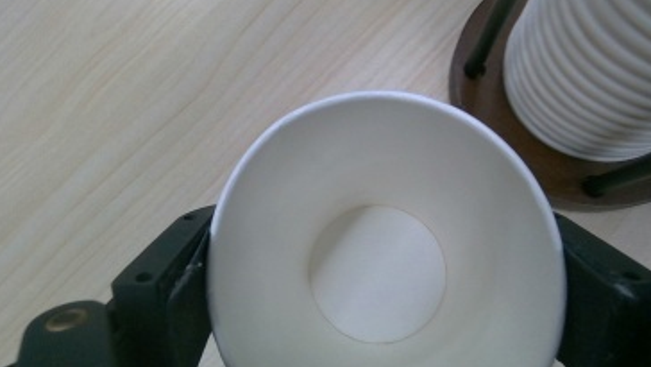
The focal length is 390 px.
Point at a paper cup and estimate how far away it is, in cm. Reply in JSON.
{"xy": [388, 274], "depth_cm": 11.5}
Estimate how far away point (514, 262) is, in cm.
7.8
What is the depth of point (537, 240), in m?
0.071
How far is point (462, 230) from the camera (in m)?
0.096
